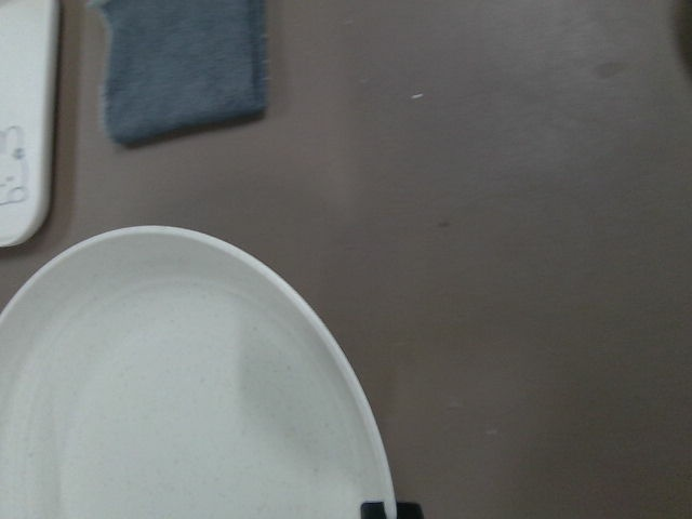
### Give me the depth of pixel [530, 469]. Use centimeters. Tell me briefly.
In this image, the depth of pixel [530, 469] is roughly 23.8cm.

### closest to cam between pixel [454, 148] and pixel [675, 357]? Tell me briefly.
Depth-wise, of pixel [454, 148] and pixel [675, 357], the nearer is pixel [675, 357].

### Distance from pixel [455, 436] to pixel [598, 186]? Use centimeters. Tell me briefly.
The Euclidean distance from pixel [598, 186] to pixel [455, 436] measures 14.3cm.

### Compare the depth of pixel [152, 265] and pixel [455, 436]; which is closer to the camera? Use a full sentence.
In this photo, of pixel [152, 265] and pixel [455, 436], the one closer to the camera is pixel [152, 265].

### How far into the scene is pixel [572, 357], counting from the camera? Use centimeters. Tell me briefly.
Along the camera's viewing axis, pixel [572, 357] is 23.8cm out.

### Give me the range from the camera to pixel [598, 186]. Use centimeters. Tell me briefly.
Measured from the camera, pixel [598, 186] is 24.3cm away.

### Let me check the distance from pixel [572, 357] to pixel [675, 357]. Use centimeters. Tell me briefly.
The straight-line distance between pixel [572, 357] and pixel [675, 357] is 4.2cm.

